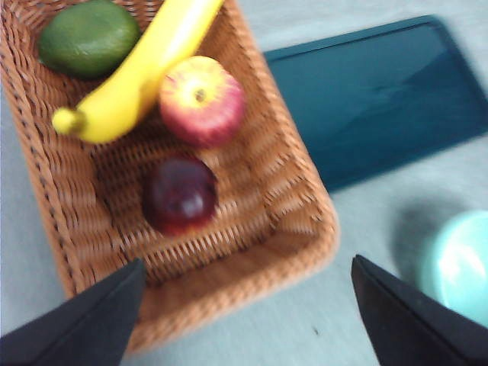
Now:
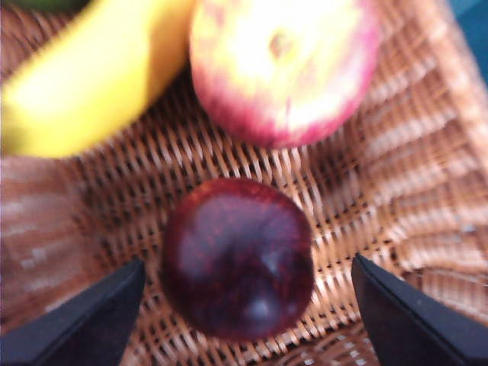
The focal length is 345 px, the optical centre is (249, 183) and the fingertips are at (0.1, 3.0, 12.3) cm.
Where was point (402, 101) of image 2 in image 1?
[262, 128]
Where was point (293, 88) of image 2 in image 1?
[205, 114]
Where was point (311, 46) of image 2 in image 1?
[212, 97]
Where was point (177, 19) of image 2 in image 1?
[153, 84]
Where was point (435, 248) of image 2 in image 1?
[285, 203]
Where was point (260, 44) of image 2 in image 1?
[191, 94]
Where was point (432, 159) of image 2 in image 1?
[276, 155]
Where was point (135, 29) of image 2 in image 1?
[133, 87]
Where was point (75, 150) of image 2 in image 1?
[101, 140]
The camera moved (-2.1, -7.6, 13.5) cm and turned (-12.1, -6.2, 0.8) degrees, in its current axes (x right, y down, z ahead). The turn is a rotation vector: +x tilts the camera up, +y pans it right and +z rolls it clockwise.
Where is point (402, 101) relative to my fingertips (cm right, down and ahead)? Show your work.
Same point in image 1: (262, 128)
Lens distortion: small
Without the rotation = (262, 128) rotated by (12.1, 6.2, -0.8) degrees = (300, 48)
Parallax in x = 300 − 402 = -102 px
Pixels from centre = 300 − 249 = 51 px
Depth = (focal length × move right − pixels from centre × move ahead) ÷ parallax = (345 × (-2.1) − 51 × 13.5) ÷ (-102) = (-724.5 − 688.5) ÷ (-102) = -1413 ÷ (-102) = 13.9 cm
Right of the camera = (x − centre x) × depth ÷ focal length = (402 − 249) × 13.9 ÷ 345 = 6.2 cm
Down from the camera = (y − centre y) × depth ÷ focal length = (101 − 183) × 13.9 ÷ 345 = -3.3 cm
From the fingertips = (right, down, depth) − fingertips = (6.2, -3.3, 13.9) − (0.1, 3.0, 12.3) = (6.1, -6.3, 1.6) cm
Would the fingertips close on that exact spot? no
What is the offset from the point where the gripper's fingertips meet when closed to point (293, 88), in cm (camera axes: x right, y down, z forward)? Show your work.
Same point in image 1: (205, 114)
Lens distortion: small
Without the rotation = (205, 114) rotated by (12.1, 6.2, -0.8) degrees = (239, 35)
Parallax in x = 239 − 293 = -54 px
Pixels from centre = 239 − 249 = -10 px
Depth = (focal length × move right − pixels from centre × move ahead) ÷ parallax = (345 × (-2.1) − (-10) × 13.5) ÷ (-54) = (-724.5 − (-135)) ÷ (-54) = -589.5 ÷ (-54) = 10.9 cm
Right of the camera = (x − centre x) × depth ÷ focal length = (293 − 249) × 10.9 ÷ 345 = 1.4 cm
Down from the camera = (y − centre y) × depth ÷ focal length = (88 − 183) × 10.9 ÷ 345 = -3.0 cm
From the fingertips = (right, down, depth) − fingertips = (1.4, -3.0, 10.9) − (0.1, 3.0, 12.3) = (1.3, -6.0, -1.4) cm
Would the fingertips close on that exact spot? no
